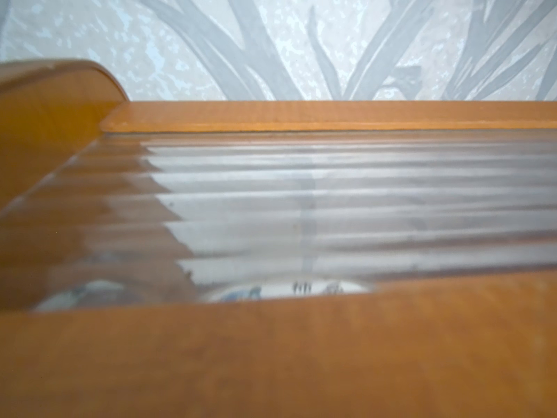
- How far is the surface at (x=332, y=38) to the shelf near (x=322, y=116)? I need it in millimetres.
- Close to 206 millimetres.
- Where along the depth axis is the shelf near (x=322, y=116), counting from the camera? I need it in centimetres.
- Maybe 8.9 centimetres.
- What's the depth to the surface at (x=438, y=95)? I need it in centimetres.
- Looks like 27.8 centimetres.
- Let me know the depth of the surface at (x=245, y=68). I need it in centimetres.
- Estimated at 25.3 centimetres.
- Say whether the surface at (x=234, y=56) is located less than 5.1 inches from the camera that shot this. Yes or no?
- No
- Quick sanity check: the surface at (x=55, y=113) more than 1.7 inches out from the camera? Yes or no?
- Yes
